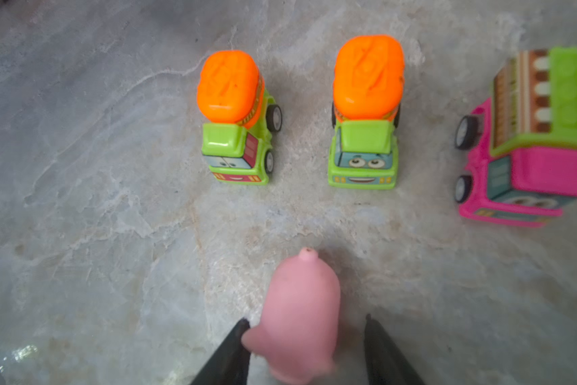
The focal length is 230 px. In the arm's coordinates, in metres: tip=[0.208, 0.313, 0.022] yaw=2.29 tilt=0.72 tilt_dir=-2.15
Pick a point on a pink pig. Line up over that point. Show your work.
Pink pig: at (303, 292)
Going straight down, the gripper lands at: (304, 332)
Offset right in the image: about 0.004 m
Offset up in the image: about 0.017 m
Image right, in the arm's axes = (cos(yaw), sin(yaw)) = (cos(2.29), sin(2.29)) = (-0.659, 0.752)
Image up, in the arm's axes = (-sin(yaw), cos(yaw)) = (-0.752, -0.659)
Move = offset right * image right + offset up * image up = 0.004 * (-0.659, 0.752) + 0.017 * (-0.752, -0.659) = (-0.015, -0.008) m
New position = tip + move = (0.208, 0.313) + (-0.015, -0.008) = (0.193, 0.305) m
Length of the move = sqrt((-0.015)^2 + (-0.008)^2) = 0.017 m
Already lined up (within 0.02 m)? 0.017 < 0.02, so yes
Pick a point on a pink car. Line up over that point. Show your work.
Pink car: at (533, 140)
Going straight down, the gripper lands at: (304, 332)
Offset right in the image: about 0.076 m
Offset up in the image: about 0.060 m
Image right, in the arm's axes = (cos(yaw), sin(yaw)) = (cos(2.29), sin(2.29)) = (-0.659, 0.752)
Image up, in the arm's axes = (-sin(yaw), cos(yaw)) = (-0.752, -0.659)
Move = offset right * image right + offset up * image up = 0.076 * (-0.659, 0.752) + 0.060 * (-0.752, -0.659) = (-0.095, 0.018) m
New position = tip + move = (0.208, 0.313) + (-0.095, 0.018) = (0.113, 0.331) m
Length of the move = sqrt((-0.095)^2 + 0.018^2) = 0.097 m
Already lined up (within 0.02 m)? 0.097 >= 0.02, so no
